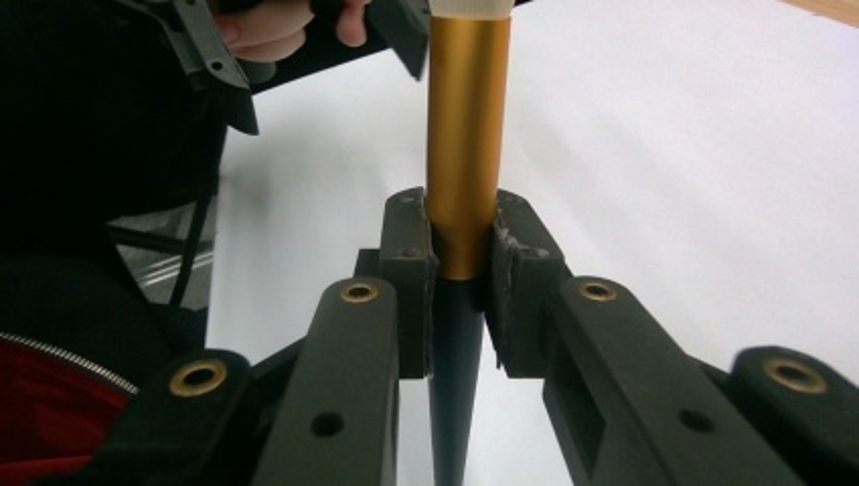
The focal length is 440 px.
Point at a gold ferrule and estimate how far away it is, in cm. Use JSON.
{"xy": [469, 43], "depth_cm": 7.9}
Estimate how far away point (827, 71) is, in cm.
29.8
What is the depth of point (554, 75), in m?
0.366
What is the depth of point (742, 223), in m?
0.233
